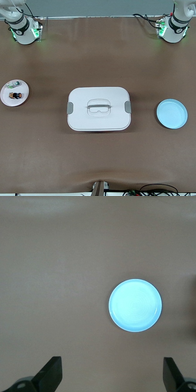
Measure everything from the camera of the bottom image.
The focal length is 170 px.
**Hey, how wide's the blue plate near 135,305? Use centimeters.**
Just about 19 centimetres.

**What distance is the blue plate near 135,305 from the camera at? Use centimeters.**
The camera is 62 centimetres from the blue plate near 135,305.

